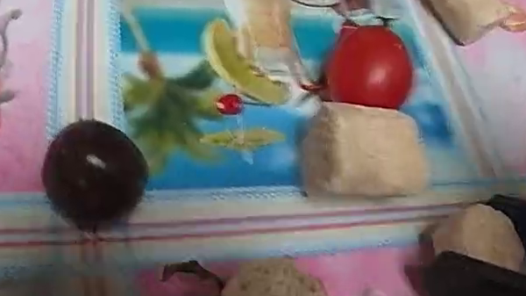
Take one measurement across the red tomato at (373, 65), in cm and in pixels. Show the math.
Physical size: about 2.7 cm
Edge pixels: (328, 61), (412, 69)
Size in pixels = sqrt((412 - 328)^2 + (69 - 61)^2) = 84 px
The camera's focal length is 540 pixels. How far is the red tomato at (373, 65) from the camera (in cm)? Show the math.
Depth = focal length * physical size / size in pixels = 540 * 2.7 / 84 = 17.4 cm
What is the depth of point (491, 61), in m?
0.23
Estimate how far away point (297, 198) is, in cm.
16.0
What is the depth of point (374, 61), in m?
0.16
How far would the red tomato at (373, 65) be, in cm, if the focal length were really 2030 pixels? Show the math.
Depth = focal length * physical size / size in pixels = 2030 * 2.7 / 84 = 65.2 cm
